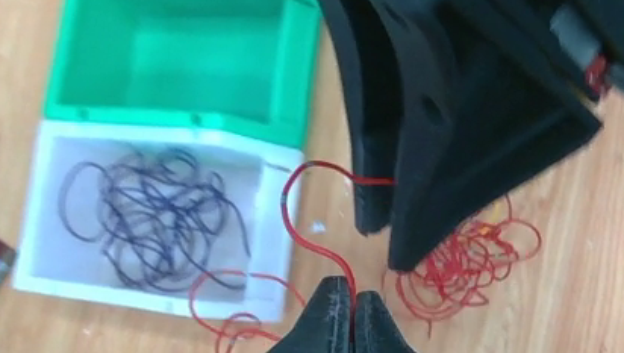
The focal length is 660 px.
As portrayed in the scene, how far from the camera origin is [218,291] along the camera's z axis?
47.6 cm

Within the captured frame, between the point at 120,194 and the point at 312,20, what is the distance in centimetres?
19.9

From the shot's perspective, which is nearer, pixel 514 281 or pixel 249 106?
pixel 514 281

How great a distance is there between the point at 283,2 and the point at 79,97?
0.166 meters

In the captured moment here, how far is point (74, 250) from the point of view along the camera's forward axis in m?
0.489

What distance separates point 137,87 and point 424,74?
0.436 meters

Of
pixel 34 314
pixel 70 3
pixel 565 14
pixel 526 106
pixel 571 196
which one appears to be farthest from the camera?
pixel 34 314

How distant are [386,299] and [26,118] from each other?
354 millimetres

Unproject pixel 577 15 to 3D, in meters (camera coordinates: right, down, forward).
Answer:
(0.061, -0.037, 0.149)

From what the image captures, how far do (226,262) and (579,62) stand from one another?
36.9cm

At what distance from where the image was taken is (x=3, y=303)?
0.555 metres

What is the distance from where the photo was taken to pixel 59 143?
0.477 meters

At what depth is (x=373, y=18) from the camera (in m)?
0.175

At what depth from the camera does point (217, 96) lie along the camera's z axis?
525mm

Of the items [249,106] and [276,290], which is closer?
[276,290]

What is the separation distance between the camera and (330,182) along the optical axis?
0.482 meters

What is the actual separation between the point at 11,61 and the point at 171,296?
0.985ft

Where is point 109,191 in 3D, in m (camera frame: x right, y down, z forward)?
(-0.155, 0.013, 0.514)

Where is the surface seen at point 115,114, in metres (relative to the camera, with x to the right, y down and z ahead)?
(-0.132, -0.041, 0.457)

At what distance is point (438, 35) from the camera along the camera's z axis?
0.430 ft

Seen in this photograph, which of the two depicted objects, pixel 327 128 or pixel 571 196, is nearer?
pixel 571 196

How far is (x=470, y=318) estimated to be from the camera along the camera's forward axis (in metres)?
0.431

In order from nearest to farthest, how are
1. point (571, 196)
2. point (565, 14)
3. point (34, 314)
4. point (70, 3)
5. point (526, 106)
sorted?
point (565, 14) < point (526, 106) < point (571, 196) < point (70, 3) < point (34, 314)
